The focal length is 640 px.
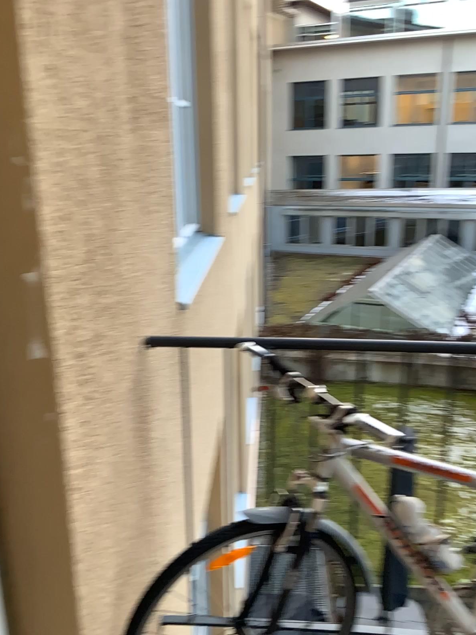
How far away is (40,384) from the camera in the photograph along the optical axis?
1.12m

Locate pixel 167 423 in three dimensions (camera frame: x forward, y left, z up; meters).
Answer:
(2.21, 0.25, -0.37)

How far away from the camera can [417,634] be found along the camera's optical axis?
196 centimetres

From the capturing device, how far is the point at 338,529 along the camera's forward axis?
5.62 feet

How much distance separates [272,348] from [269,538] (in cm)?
53

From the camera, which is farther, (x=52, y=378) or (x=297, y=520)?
(x=297, y=520)

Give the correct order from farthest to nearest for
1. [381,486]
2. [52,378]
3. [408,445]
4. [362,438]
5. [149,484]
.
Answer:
[149,484]
[381,486]
[408,445]
[362,438]
[52,378]

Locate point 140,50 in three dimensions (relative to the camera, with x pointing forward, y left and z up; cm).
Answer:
(172, 26, 72)

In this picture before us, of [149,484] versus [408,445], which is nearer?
[408,445]

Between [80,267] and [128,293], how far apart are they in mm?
398

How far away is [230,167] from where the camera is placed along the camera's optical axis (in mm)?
4478

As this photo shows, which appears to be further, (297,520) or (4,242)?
(297,520)

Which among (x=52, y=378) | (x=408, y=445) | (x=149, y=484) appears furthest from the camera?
(x=149, y=484)

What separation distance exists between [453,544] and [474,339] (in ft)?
1.90

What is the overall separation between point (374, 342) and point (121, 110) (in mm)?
929

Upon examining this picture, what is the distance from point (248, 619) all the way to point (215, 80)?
339cm

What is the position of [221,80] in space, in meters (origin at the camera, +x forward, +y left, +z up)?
(4.24, 0.11, 1.57)

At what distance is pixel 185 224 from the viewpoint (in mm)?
3829

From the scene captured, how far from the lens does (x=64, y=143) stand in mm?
1153

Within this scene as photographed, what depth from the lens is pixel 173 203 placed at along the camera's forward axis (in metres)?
3.67

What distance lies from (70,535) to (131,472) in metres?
0.46

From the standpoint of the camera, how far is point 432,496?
6.34ft

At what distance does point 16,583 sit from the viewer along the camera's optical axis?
1.24 meters
